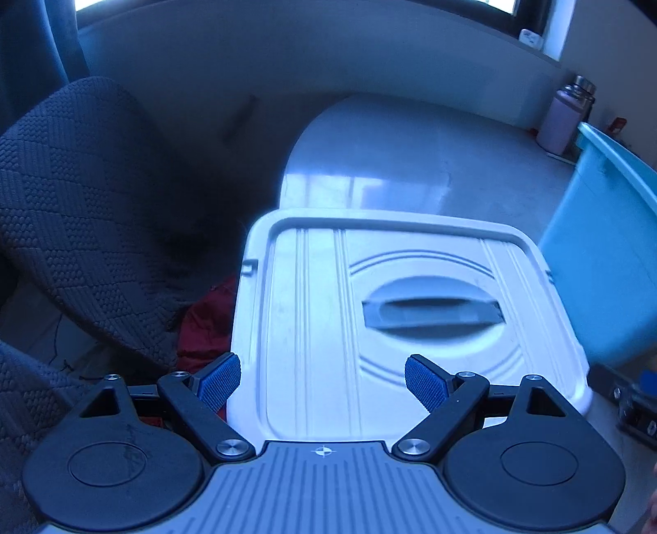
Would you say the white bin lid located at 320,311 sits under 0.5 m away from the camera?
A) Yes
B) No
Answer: A)
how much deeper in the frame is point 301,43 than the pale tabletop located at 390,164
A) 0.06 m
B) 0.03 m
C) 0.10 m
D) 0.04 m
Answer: C)
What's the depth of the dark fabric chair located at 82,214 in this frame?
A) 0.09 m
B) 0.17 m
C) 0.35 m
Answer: C)
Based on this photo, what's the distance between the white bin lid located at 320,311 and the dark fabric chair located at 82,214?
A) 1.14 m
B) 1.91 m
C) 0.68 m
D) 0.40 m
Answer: D)
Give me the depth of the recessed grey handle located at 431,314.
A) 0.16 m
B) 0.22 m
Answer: B)
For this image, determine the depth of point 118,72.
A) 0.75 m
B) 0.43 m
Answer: B)
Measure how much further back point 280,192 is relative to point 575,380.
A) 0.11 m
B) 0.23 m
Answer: A)
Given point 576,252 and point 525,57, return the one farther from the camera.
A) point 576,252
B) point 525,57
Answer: B)
